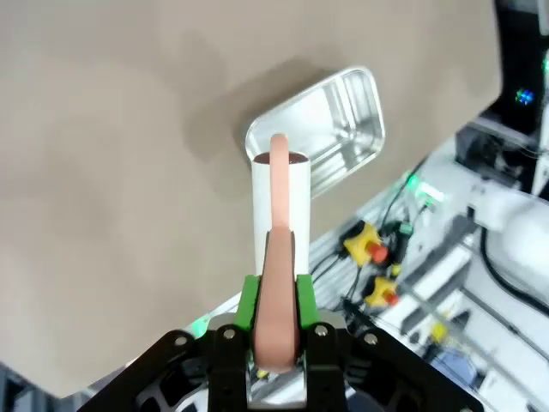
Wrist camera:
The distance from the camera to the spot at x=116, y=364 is forty-two centimetres.
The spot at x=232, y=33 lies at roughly thirty centimetres from the camera.
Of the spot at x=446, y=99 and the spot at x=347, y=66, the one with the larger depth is the spot at x=446, y=99.
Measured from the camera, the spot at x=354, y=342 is ten centimetres away.
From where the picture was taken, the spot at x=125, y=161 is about thirty-one centimetres away.
